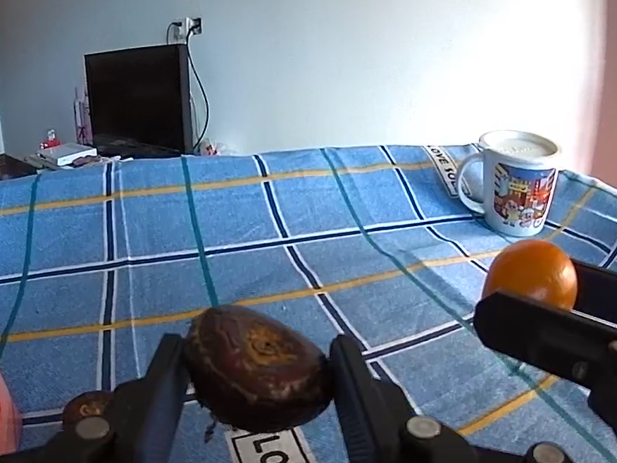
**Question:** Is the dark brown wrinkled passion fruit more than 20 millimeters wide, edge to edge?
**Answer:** Yes.

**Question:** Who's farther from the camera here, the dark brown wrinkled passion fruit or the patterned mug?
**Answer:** It would be the patterned mug.

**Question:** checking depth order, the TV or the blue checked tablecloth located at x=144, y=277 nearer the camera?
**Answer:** The blue checked tablecloth, I think.

